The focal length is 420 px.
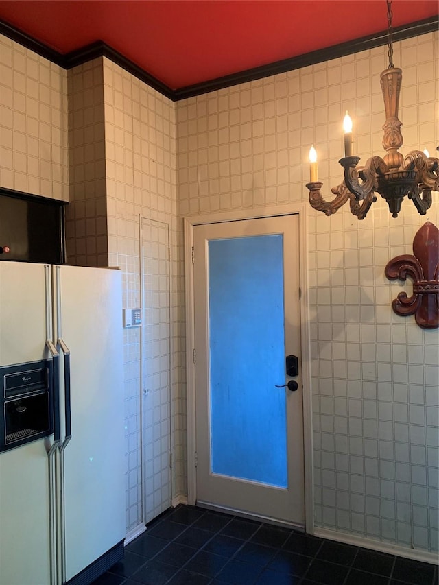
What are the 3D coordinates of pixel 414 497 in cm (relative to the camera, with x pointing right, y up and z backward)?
(114, -119, -245)

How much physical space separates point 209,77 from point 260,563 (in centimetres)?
319

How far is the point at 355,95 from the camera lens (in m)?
2.62

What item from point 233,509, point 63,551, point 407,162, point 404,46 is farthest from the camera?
point 233,509

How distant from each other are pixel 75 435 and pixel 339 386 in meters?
1.57

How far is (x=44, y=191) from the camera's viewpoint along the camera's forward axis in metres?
2.63

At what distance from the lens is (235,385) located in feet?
9.91

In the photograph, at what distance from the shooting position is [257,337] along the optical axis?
2945mm

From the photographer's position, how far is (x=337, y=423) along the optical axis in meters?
2.65

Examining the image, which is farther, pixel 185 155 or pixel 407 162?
pixel 185 155

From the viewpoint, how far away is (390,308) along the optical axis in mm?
2508

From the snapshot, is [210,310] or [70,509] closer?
[70,509]

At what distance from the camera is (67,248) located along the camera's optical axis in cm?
280

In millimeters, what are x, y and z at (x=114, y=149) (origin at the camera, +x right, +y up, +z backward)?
(-670, 918, -2695)

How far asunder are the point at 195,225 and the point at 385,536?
2.37 metres

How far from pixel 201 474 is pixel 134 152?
2359mm

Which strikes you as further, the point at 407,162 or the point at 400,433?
the point at 400,433

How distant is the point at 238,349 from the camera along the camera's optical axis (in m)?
3.01

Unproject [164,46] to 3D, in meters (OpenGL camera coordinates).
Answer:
(-0.34, 1.54, -2.63)

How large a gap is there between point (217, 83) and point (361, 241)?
156cm

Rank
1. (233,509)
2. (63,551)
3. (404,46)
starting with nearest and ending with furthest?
1. (63,551)
2. (404,46)
3. (233,509)

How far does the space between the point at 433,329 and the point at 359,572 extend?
4.65 feet

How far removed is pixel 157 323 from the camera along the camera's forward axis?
302 cm
